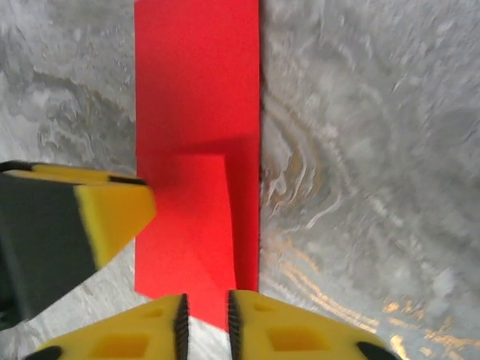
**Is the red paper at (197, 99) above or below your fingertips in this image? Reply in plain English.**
The red paper at (197, 99) appears above the fingertips in the image.

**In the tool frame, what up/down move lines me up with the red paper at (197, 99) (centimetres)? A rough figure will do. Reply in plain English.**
The up/down move of the end effector in its own frame that lines it up with the red paper at (197, 99) is 3 cm up.

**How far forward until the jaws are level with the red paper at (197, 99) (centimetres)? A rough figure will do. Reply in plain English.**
Measured along the approach axis, the fingertips are short of the red paper at (197, 99) by 11 cm.

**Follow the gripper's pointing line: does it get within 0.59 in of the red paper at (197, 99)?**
No.

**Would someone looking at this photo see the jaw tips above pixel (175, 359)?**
Yes.

